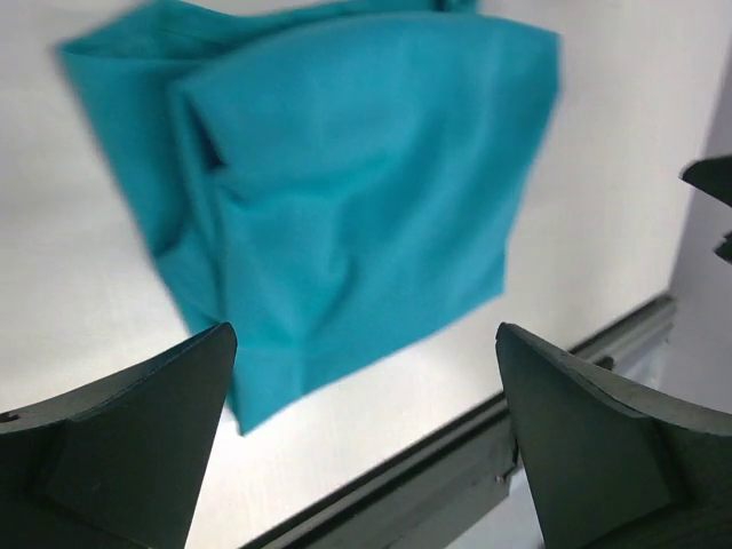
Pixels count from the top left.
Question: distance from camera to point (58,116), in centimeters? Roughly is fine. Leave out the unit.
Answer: 17

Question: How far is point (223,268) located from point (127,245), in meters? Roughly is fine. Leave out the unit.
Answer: 0.05

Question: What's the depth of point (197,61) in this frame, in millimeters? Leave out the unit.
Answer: 191

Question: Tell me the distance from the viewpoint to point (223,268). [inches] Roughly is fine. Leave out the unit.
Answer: 8

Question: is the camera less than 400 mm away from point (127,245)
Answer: Yes.

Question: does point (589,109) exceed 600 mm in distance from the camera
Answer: No.

